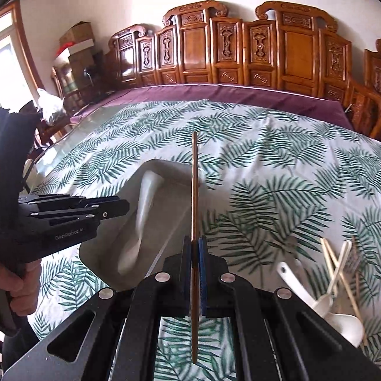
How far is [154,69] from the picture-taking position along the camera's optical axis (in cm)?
123.7

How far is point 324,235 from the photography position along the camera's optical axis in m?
0.214

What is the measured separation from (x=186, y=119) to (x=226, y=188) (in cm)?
29.5

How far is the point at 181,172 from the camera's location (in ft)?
0.983

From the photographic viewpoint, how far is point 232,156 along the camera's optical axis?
0.365 meters

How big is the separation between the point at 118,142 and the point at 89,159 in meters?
0.102

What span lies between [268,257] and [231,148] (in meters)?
0.246

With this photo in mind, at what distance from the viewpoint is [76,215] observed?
122mm

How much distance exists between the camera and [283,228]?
0.787ft

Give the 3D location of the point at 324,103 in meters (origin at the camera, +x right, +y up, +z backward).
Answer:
(0.743, 0.496, -0.713)

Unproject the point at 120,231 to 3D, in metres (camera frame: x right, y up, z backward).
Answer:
(-0.119, -0.067, -0.283)

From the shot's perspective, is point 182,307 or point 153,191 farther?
point 153,191

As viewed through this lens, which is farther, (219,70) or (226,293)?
(219,70)

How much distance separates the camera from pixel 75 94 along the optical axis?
50.96 inches

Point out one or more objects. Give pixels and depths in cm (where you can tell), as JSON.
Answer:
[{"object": "white spoon", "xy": [141, 217], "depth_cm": 28.1}, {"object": "tray", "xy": [102, 243], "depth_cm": 24.9}, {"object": "chopstick", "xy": [194, 191]}]

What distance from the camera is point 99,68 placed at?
4.496 feet

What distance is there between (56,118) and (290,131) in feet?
6.353

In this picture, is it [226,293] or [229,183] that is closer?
[226,293]
